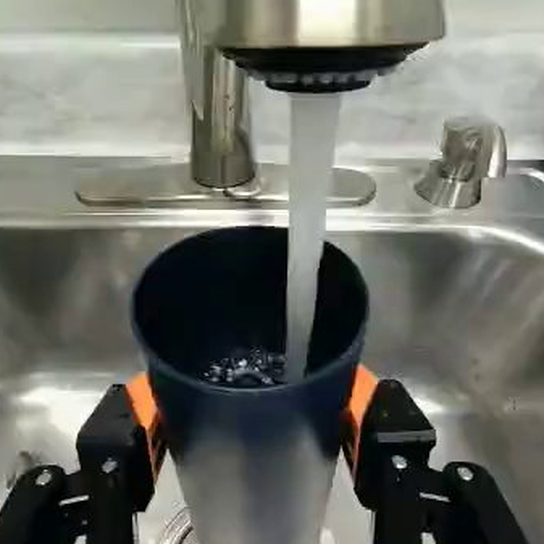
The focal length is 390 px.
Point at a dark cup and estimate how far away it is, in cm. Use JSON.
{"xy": [226, 320], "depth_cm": 15.2}
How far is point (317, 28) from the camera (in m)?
0.067
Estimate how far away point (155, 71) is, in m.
0.347
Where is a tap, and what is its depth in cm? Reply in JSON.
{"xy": [464, 139], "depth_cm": 28.9}
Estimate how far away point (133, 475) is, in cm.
12.5
